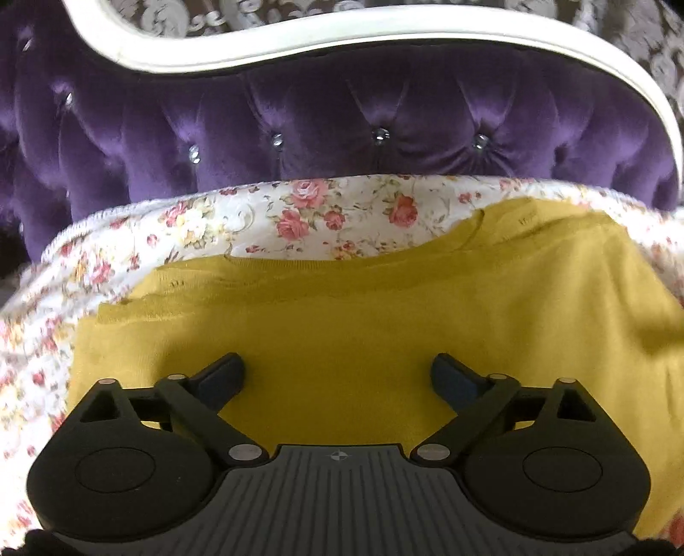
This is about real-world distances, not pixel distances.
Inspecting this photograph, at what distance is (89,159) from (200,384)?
353 millimetres

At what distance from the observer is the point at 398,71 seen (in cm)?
23.8

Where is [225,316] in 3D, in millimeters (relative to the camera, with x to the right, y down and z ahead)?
(-65, 18, 179)

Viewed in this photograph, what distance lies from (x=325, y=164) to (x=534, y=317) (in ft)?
0.75

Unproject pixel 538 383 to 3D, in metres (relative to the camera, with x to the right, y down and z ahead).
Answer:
(0.108, 0.052, 0.141)

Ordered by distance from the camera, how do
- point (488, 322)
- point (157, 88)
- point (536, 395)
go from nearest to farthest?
point (536, 395)
point (488, 322)
point (157, 88)

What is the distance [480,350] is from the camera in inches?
6.25

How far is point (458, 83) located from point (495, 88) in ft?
0.12

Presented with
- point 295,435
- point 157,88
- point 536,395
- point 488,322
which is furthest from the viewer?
point 157,88

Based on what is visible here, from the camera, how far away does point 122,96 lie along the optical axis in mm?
251

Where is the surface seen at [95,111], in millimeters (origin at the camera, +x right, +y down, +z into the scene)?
(-279, -201, 247)

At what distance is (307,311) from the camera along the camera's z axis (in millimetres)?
179

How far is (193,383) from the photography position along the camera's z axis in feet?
0.33

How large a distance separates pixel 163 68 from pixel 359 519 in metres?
0.40

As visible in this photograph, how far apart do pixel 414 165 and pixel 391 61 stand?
0.340 feet

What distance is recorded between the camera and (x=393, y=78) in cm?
24.2

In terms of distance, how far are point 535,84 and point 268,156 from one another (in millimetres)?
281

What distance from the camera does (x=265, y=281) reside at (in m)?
0.20

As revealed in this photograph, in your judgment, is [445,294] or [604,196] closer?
[445,294]

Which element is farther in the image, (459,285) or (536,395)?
(459,285)

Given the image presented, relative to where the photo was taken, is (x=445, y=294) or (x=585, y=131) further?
(x=585, y=131)

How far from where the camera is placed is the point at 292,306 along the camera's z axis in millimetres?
183

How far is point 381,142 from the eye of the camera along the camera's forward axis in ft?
0.91
